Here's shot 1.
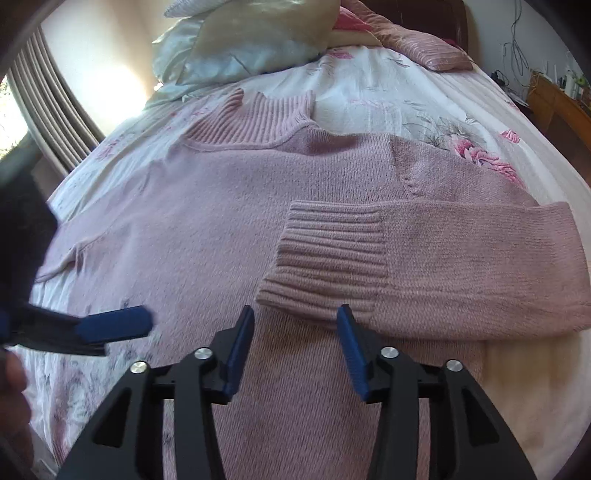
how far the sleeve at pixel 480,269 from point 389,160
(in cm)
12.1
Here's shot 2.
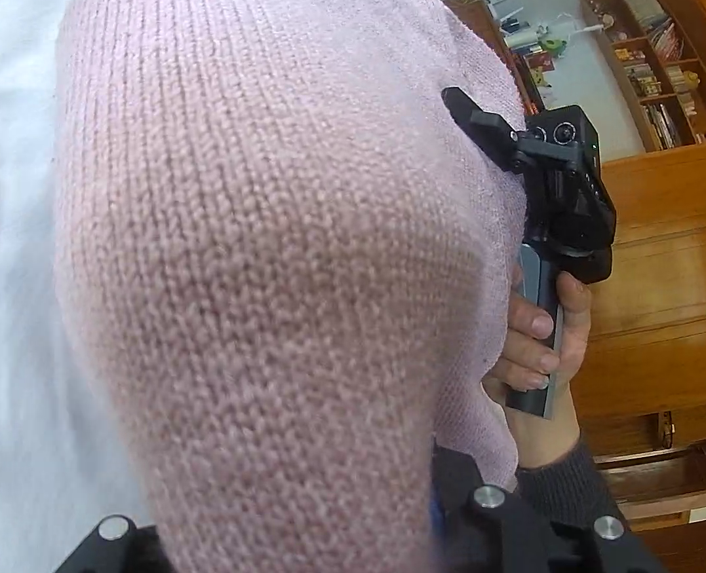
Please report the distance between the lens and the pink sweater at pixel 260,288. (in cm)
5.3
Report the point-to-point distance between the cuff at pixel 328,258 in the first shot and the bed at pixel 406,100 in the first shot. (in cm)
34.0
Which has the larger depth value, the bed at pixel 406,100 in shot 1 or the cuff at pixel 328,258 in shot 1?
bed
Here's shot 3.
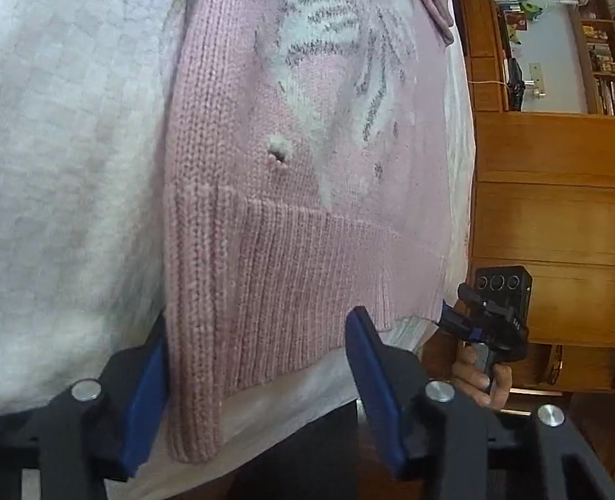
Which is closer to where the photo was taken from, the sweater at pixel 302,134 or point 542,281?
sweater at pixel 302,134
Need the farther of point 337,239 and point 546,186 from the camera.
point 546,186
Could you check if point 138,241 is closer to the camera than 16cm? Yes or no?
Yes.
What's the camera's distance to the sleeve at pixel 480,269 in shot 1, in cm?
11.9
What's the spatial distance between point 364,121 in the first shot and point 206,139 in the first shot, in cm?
19.2
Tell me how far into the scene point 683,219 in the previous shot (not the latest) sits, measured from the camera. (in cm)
128.7
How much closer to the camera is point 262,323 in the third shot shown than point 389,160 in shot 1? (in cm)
3.8
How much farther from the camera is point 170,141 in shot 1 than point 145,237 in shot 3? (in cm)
22.7
